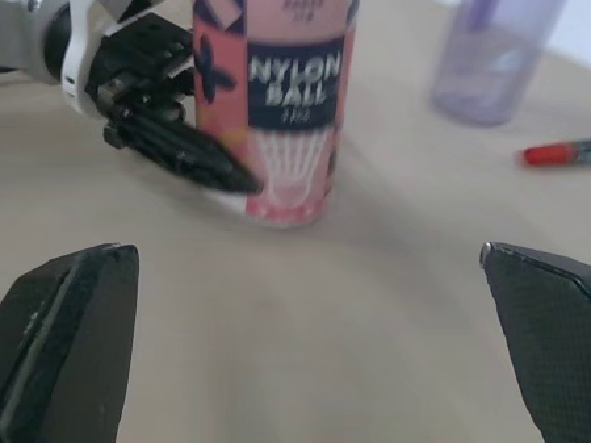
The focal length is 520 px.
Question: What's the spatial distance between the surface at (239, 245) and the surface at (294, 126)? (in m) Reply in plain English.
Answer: Straight-line distance, the surface at (239, 245) to the surface at (294, 126): 0.062 m.

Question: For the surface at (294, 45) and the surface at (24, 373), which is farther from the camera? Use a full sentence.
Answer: Of the surface at (294, 45) and the surface at (24, 373), the one with the larger depth is the surface at (294, 45).

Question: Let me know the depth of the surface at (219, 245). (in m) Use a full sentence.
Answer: The z-distance from the camera to the surface at (219, 245) is 0.246 m.

